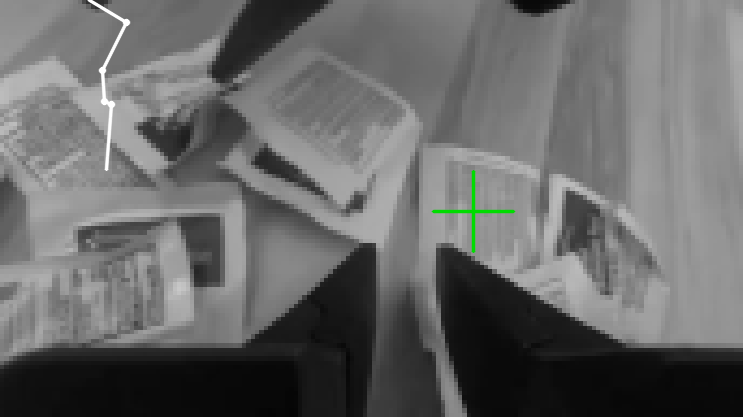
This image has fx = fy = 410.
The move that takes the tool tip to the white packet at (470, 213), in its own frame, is 2.2 centimetres right, 0.2 centimetres up and 2.6 centimetres forward.
